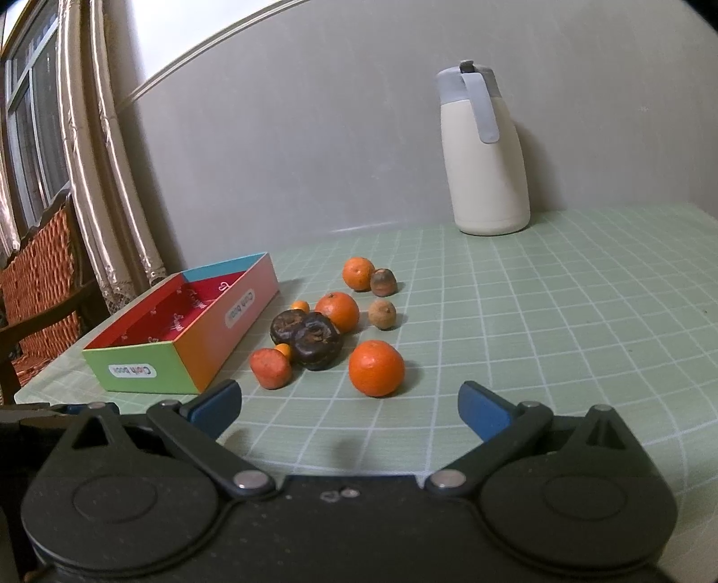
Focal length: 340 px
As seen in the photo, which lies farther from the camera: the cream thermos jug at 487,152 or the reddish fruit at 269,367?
the cream thermos jug
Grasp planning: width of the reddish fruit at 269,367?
~3.1 cm
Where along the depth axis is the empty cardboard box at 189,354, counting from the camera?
~27.1 cm
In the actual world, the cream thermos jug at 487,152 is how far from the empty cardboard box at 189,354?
~45.2 cm
